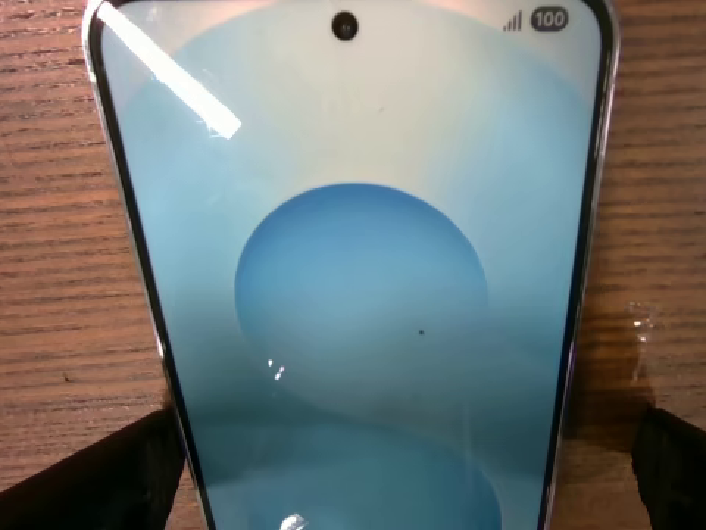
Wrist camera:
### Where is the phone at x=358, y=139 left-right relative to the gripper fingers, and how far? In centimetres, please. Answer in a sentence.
The side-to-side move that centers the gripper on the phone is 0.7cm left.

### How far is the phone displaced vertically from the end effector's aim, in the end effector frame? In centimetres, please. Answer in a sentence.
Seen from the wrist camera, the phone sits off the gripper axis vertically, at 5.9cm up.

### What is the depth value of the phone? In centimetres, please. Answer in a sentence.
From where the picture was taken, the phone is about 6.7cm away.

